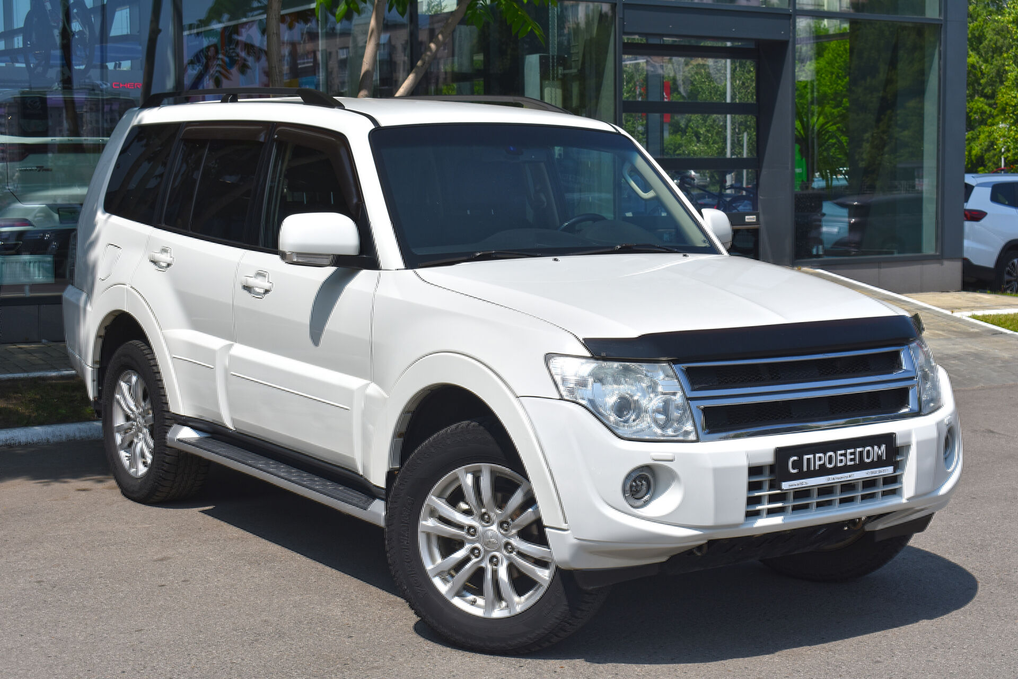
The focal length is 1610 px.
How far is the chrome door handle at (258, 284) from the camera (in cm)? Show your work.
Edge pixels: (242, 286), (268, 275)
Real span: about 11.1 cm
Span in the image = sqrt((268 - 242)^2 + (286 - 275)^2) = 28 px
Distance = focal length * real span / span in the image = 1610 * 11.1 / 28 = 638.2 cm
